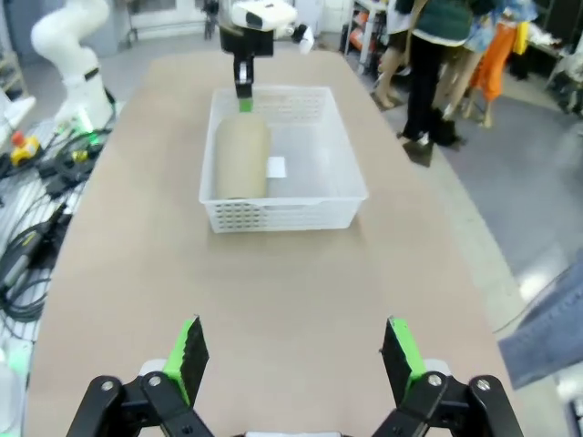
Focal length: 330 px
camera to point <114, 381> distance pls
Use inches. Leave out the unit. 3.3
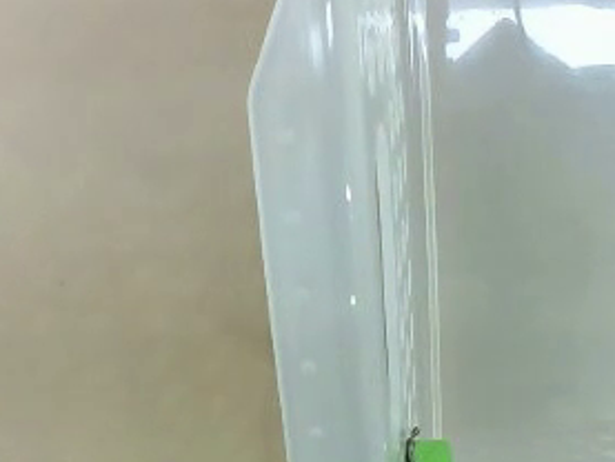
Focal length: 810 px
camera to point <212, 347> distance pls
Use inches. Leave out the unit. 7.9
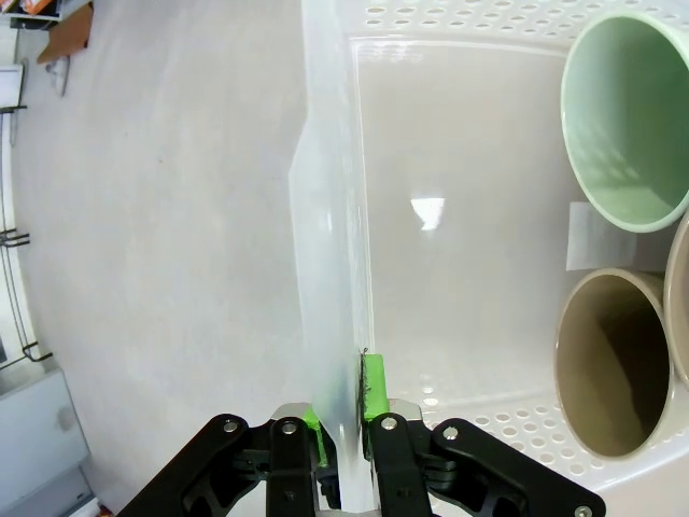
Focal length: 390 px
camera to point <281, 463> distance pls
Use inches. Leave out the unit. 3.5
